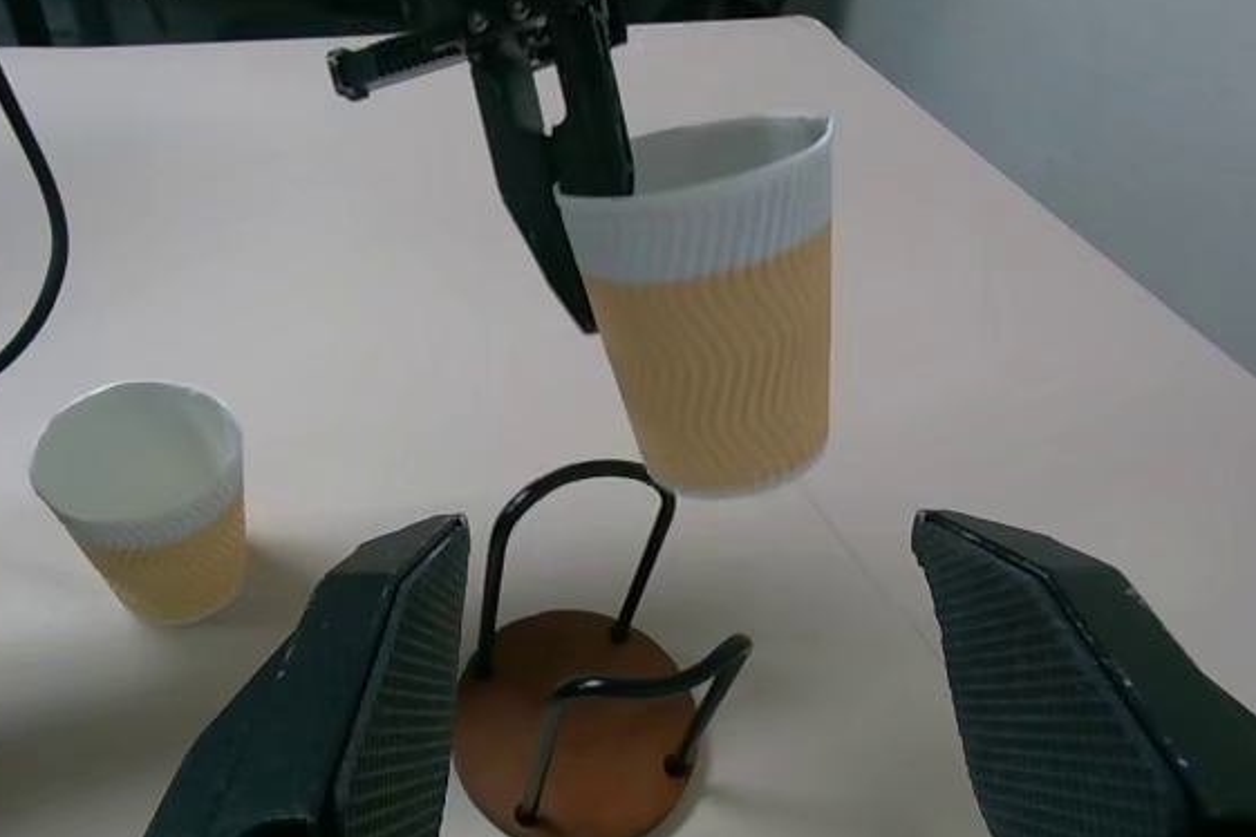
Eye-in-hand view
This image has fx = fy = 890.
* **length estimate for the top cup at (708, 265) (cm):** 10.0
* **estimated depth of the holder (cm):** 36.6
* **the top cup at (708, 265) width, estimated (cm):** 6.2
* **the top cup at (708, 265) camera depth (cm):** 20.6
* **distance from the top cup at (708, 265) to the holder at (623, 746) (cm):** 23.1
